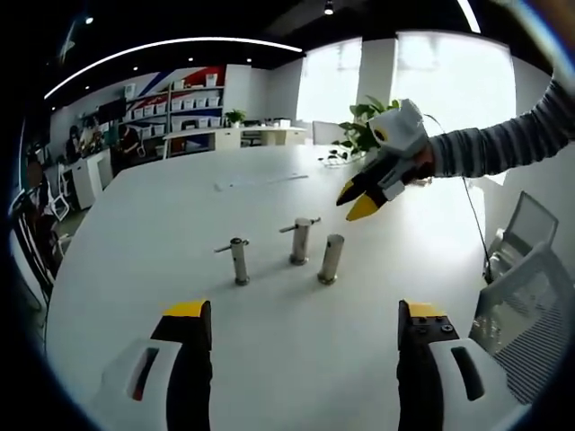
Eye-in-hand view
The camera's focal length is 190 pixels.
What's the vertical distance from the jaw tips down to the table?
Roughly 76 millimetres
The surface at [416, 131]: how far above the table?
Roughly 200 millimetres
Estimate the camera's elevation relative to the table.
Roughly 184 millimetres
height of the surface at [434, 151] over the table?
Roughly 180 millimetres
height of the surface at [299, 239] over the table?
Roughly 42 millimetres
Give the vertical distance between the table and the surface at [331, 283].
Roughly 0 millimetres
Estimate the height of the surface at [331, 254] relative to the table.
Roughly 46 millimetres
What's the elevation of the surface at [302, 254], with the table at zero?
Roughly 16 millimetres
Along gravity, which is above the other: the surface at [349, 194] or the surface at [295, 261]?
The surface at [349, 194]
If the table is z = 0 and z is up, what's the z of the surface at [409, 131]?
Roughly 197 millimetres
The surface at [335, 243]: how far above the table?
Roughly 62 millimetres
